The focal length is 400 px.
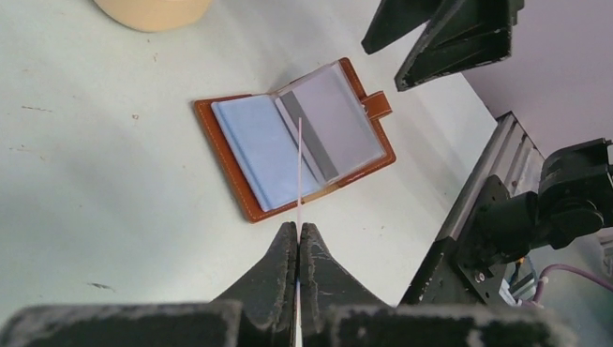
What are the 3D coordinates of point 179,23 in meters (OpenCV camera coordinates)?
(-0.098, -0.115, 0.312)

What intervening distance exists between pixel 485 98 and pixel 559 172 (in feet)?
1.166

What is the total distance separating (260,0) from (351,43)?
0.125 meters

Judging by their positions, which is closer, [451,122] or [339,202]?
[339,202]

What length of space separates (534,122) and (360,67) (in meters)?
0.404

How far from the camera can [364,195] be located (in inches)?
15.18

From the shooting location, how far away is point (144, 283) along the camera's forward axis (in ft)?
0.770

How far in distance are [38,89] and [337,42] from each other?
12.50 inches

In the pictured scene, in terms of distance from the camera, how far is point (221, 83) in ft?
1.103

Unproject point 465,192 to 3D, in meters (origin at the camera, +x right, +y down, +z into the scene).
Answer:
(0.199, 0.024, 0.505)

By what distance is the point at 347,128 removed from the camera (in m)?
0.345

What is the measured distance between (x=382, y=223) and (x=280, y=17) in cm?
23.7

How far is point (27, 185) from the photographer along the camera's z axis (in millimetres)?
219

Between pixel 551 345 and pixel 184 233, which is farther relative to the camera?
pixel 184 233

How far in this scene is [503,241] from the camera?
17.70 inches

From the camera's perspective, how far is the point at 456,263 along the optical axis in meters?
0.416

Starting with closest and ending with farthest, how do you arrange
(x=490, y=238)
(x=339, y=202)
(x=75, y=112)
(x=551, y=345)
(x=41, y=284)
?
(x=551, y=345), (x=41, y=284), (x=75, y=112), (x=339, y=202), (x=490, y=238)

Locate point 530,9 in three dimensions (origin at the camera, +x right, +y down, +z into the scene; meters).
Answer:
(0.349, -0.254, 0.629)

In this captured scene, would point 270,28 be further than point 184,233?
Yes

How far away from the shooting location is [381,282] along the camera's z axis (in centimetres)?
35.1

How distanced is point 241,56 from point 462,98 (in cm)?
38.8

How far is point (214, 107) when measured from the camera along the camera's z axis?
1.021 feet

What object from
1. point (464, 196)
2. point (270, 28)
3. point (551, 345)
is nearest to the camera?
point (551, 345)
